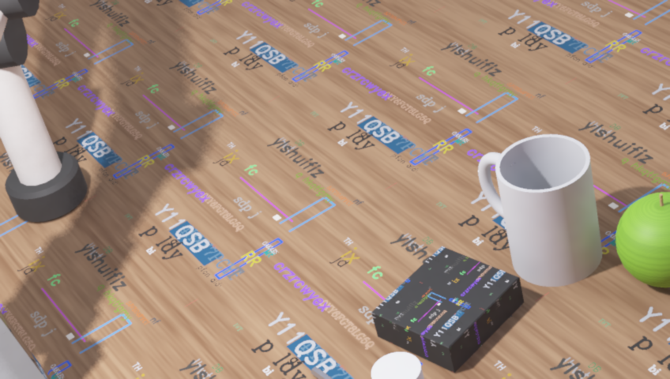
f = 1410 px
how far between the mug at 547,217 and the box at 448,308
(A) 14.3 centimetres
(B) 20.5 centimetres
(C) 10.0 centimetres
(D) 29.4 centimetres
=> (C) 10.0 centimetres
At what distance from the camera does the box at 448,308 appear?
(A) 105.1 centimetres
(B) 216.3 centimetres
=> (A) 105.1 centimetres
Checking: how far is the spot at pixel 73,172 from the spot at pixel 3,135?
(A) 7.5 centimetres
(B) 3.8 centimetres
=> (A) 7.5 centimetres
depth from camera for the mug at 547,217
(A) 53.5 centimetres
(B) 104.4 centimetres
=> (B) 104.4 centimetres
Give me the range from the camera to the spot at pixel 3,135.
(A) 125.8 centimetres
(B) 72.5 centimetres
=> (A) 125.8 centimetres
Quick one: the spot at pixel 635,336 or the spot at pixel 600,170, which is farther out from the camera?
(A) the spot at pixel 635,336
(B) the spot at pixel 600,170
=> (B) the spot at pixel 600,170
